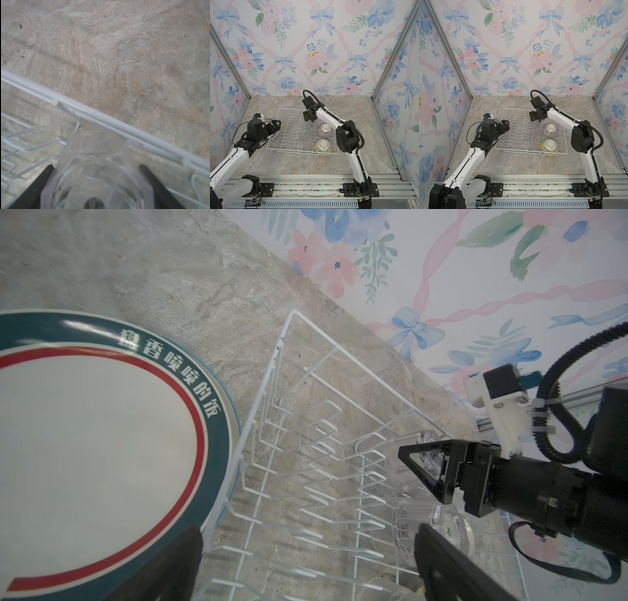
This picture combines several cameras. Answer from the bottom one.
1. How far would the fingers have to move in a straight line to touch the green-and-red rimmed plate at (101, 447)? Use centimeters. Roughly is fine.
18 cm.
